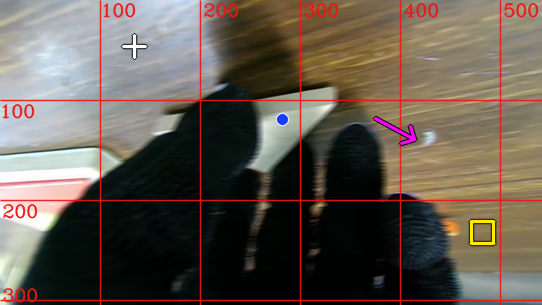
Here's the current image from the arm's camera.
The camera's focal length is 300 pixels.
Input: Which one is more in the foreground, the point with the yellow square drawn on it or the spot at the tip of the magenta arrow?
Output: spot at the tip of the magenta arrow
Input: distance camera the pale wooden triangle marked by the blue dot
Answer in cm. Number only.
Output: 10.8
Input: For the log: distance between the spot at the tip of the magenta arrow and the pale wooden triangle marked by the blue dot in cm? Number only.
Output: 5.7
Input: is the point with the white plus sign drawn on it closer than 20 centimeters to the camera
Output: yes
